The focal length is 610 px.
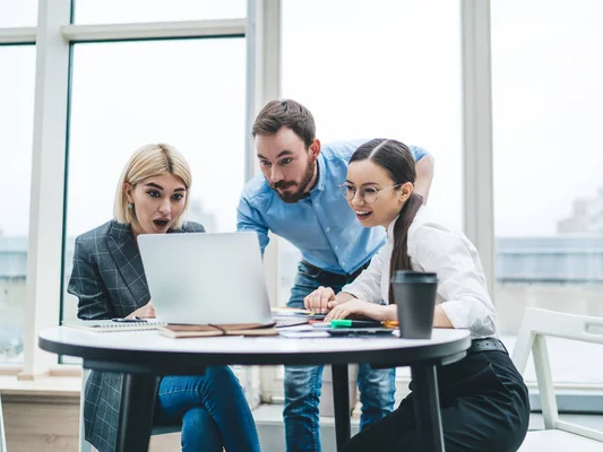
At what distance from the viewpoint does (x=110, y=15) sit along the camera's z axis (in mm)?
3005

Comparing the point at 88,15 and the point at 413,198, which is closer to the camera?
the point at 413,198

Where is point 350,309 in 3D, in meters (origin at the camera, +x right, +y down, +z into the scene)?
(0.10, 0.16, 1.20)

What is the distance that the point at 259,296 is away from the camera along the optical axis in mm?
1075

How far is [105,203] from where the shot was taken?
2998 mm

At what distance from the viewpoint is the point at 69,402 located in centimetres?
251

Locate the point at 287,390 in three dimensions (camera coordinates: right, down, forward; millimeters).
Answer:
(-45, 549, 2029)

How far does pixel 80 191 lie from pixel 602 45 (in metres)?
2.50

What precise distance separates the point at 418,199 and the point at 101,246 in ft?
3.05

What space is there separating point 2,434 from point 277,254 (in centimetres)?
125

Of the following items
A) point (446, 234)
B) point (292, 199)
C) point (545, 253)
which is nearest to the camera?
point (446, 234)

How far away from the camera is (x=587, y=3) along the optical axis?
2618mm

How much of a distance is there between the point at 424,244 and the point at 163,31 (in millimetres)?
2081

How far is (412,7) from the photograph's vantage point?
2729 millimetres

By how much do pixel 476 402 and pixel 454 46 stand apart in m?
1.92

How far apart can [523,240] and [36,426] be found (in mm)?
2197

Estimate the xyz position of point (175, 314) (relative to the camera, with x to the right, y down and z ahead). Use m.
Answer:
(-0.24, 0.17, 1.16)

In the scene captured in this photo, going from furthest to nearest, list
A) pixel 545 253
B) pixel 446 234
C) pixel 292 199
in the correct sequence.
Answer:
1. pixel 545 253
2. pixel 292 199
3. pixel 446 234

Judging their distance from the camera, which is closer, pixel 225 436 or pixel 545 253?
pixel 225 436

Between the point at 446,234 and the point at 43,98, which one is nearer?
the point at 446,234

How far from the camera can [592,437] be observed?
1374 millimetres

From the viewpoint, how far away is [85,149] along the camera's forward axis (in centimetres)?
302

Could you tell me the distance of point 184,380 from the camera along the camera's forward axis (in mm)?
1497
